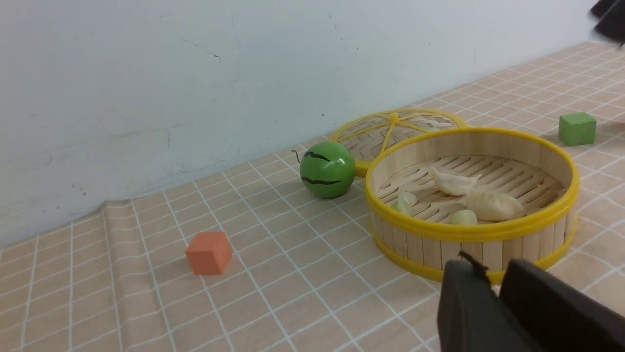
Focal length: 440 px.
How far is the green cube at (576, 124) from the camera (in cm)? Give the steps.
Physical size ≈ 4.4 cm
Opposite edges: (575, 113), (579, 144)
Size in the image = √((579 − 575)² + (144 − 113)²) = 31 px
Depth = focal length × physical size / size in the image = 440 × 4.4 / 31 = 62.5 cm
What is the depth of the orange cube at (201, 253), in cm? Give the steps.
Physical size ≈ 5.4 cm
Opposite edges: (185, 253), (232, 253)
Size in the image = 232 − 185 = 47 px
Depth = focal length × physical size / size in the image = 440 × 5.4 / 47 = 50.6 cm
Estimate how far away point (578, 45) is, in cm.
97.3
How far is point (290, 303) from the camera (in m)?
0.446
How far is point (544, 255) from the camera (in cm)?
41.3
